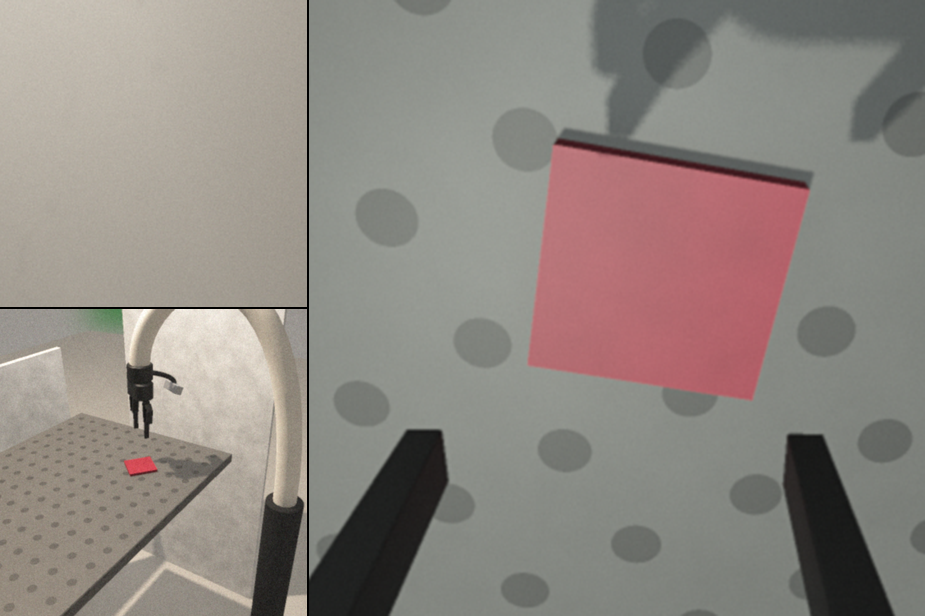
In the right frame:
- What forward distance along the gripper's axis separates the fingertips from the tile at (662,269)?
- I'd say 3.8 in.
